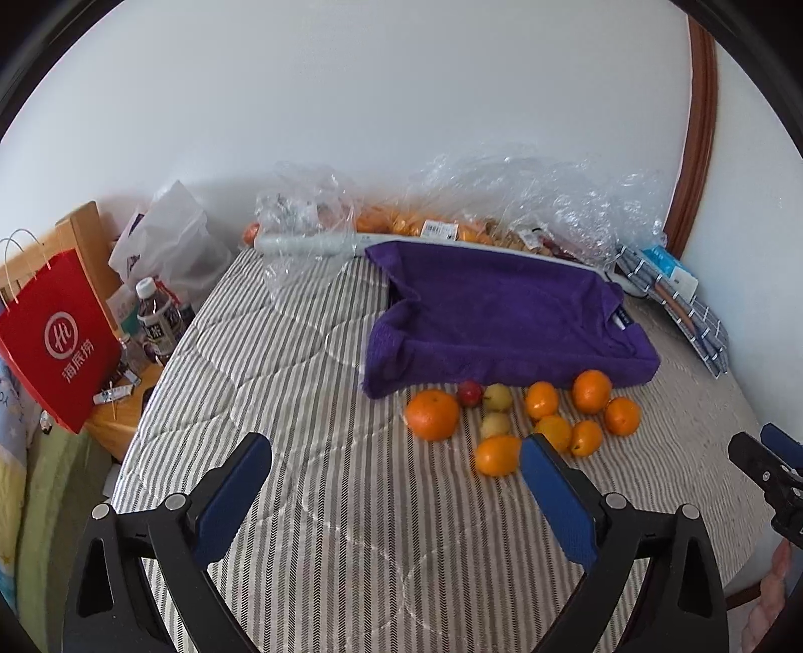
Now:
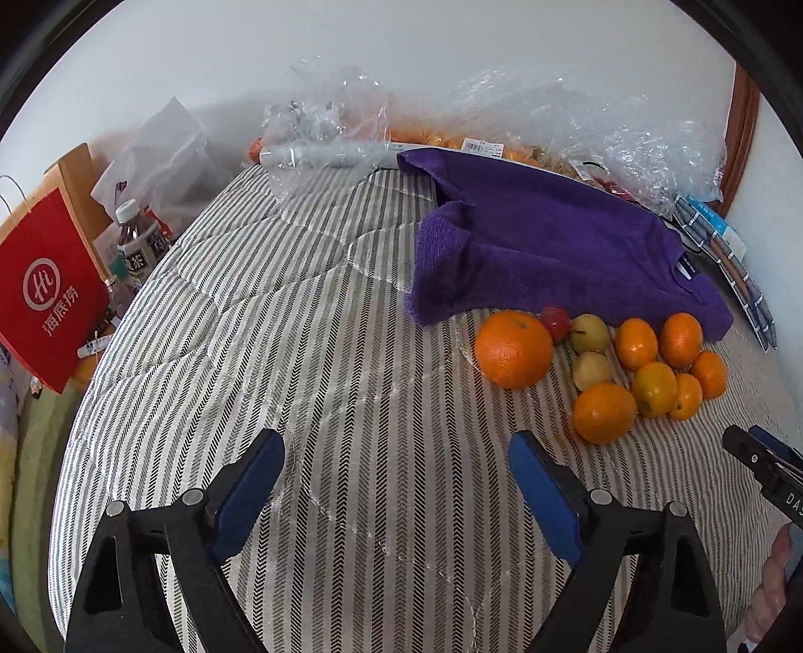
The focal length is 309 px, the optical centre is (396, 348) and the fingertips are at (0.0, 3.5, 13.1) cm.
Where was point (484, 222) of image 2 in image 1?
[432, 310]
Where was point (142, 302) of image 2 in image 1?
[173, 373]
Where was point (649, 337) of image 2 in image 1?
[551, 396]
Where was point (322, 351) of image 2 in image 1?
[308, 417]
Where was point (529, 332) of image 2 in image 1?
[440, 404]
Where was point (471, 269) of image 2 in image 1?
[407, 360]
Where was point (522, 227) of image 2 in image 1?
[468, 308]
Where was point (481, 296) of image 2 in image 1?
[418, 375]
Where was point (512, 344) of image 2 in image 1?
[426, 413]
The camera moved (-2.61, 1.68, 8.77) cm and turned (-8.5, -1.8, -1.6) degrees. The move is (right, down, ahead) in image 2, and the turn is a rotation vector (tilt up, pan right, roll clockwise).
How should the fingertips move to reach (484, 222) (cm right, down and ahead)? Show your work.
In image 1: (432, 310)
Lens distortion: too large to triangulate
Depth by eye ≈ 24.7 cm
Right of the camera ≈ 7.6 cm
Down from the camera ≈ -11.0 cm
Offset = (right, down, depth) − fingertips = (7.6, -11.0, 24.7) − (0.0, 3.5, 13.1) = (7.6, -14.5, 11.6) cm
Would the fingertips close on that exact spot? no
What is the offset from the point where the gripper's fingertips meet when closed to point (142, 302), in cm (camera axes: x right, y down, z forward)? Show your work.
In image 1: (173, 373)
Lens distortion: too large to triangulate
Depth by eye ≈ 17.8 cm
Right of the camera ≈ -19.9 cm
Down from the camera ≈ -3.6 cm
Offset = (right, down, depth) − fingertips = (-19.9, -3.6, 17.8) − (0.0, 3.5, 13.1) = (-19.9, -7.1, 4.7) cm
Would the fingertips close on that exact spot? no
